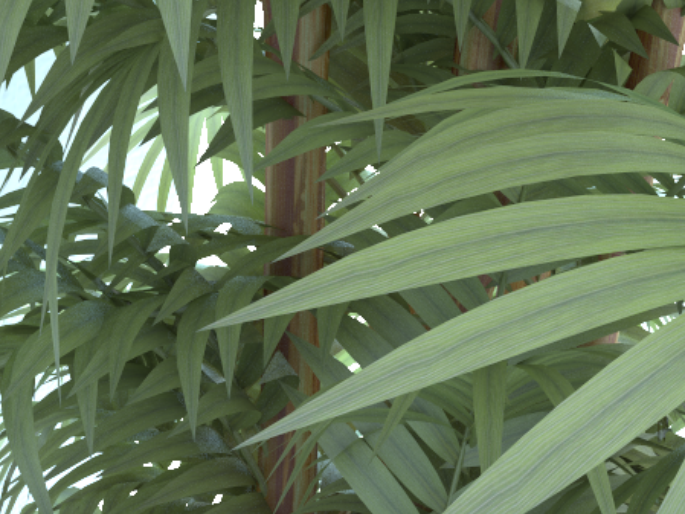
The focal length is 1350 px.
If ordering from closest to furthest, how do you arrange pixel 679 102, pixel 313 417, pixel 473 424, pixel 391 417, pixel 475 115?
pixel 313 417 < pixel 475 115 < pixel 391 417 < pixel 473 424 < pixel 679 102

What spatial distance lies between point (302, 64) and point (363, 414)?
0.60 ft

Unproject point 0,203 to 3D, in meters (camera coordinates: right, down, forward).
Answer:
(-0.15, -0.02, 0.62)

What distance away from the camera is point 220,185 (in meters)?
1.01

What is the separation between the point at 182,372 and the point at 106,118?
0.11 meters

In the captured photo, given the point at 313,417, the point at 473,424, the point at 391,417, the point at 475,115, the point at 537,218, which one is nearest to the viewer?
the point at 313,417

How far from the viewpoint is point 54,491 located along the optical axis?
641mm

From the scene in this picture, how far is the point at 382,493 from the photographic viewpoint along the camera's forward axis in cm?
53

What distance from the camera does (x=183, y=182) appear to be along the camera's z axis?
0.43 m

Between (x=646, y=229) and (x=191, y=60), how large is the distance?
0.25 m

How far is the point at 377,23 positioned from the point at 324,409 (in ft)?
0.97

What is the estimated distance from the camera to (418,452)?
0.53m

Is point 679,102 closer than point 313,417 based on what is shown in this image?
No

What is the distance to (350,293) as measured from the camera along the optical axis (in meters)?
0.21

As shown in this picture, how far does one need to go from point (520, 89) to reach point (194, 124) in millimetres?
693

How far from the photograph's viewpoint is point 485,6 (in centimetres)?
56

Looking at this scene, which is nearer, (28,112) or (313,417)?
(313,417)

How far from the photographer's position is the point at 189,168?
1002 millimetres

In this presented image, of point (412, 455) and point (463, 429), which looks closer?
point (412, 455)

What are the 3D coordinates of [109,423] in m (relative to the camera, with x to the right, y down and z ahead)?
(-0.10, 0.07, 0.59)

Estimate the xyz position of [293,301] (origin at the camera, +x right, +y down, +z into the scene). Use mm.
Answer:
(-8, 7, 213)

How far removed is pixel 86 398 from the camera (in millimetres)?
508

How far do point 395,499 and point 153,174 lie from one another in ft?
4.35
